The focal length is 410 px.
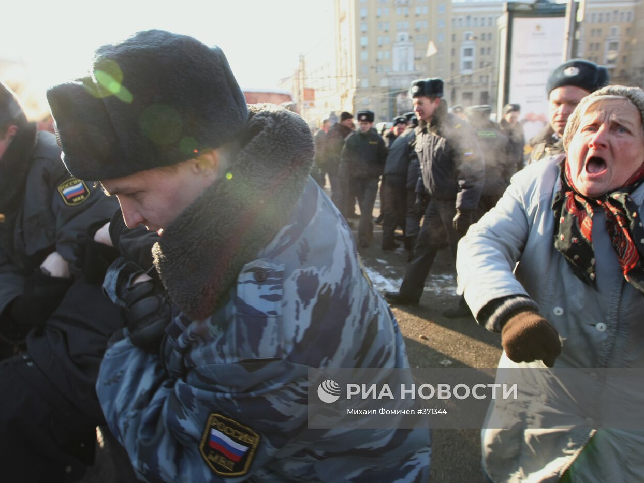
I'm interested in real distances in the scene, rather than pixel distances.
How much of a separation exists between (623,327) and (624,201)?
40 cm

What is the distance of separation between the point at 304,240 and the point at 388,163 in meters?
5.88

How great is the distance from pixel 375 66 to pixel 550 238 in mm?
74998

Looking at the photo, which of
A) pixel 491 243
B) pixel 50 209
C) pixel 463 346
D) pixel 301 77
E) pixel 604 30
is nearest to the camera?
pixel 491 243

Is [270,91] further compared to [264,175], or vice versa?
[270,91]

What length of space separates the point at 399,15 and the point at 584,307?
82286 millimetres

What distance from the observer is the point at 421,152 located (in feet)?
14.8

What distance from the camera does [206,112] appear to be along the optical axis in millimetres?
871

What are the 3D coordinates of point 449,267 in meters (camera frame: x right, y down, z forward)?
(1.68, 0.34, 5.44)

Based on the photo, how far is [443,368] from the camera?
3176mm

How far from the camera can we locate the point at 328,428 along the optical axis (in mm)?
1022

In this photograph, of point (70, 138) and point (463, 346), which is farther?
point (463, 346)

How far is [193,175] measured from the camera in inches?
36.7

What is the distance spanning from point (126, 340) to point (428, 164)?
3731 millimetres

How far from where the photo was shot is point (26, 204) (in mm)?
1760

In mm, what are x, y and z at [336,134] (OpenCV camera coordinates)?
(286, -2198, 8343)

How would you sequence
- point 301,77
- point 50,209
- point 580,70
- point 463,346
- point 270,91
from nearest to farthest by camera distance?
point 50,209 → point 580,70 → point 463,346 → point 270,91 → point 301,77

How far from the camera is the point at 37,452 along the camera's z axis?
54.8 inches

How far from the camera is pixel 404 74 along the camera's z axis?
70413 millimetres

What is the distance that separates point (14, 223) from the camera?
1.82 metres

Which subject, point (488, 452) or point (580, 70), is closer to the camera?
point (488, 452)

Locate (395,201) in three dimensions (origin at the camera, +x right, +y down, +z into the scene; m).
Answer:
(1.16, -0.64, 6.52)

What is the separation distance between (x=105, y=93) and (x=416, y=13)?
277 feet
